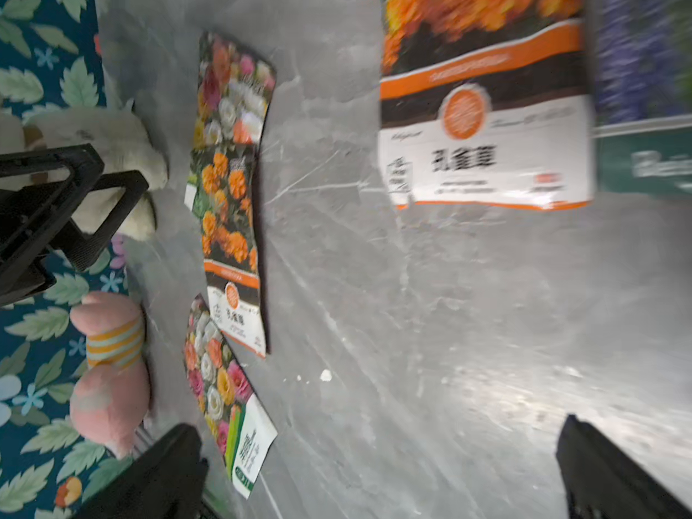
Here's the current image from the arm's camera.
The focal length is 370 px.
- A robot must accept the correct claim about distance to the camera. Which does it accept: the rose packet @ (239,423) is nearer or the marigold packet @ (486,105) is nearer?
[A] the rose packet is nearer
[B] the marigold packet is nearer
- [B]
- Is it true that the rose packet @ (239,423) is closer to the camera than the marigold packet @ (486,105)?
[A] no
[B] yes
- [A]
